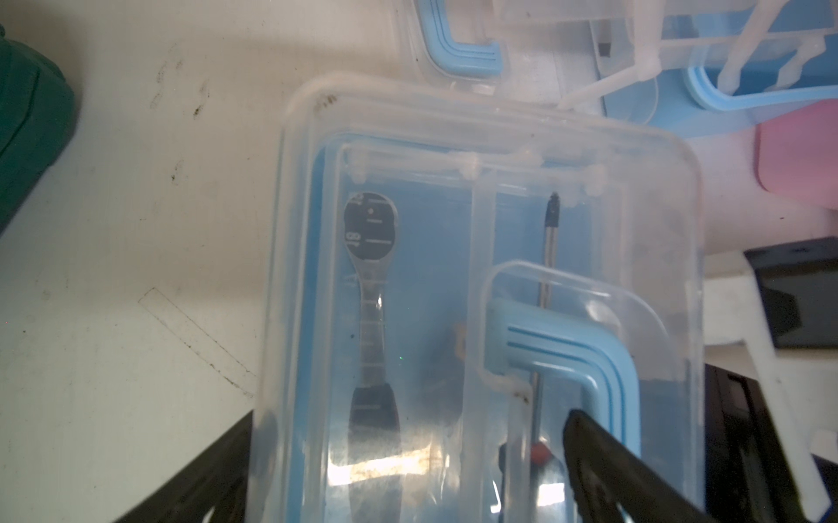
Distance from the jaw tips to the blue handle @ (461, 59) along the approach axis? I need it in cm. 20.0 cm
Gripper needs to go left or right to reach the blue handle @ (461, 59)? right
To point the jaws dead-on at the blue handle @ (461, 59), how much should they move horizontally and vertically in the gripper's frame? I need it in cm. 3.3 cm to the right / 11.5 cm up
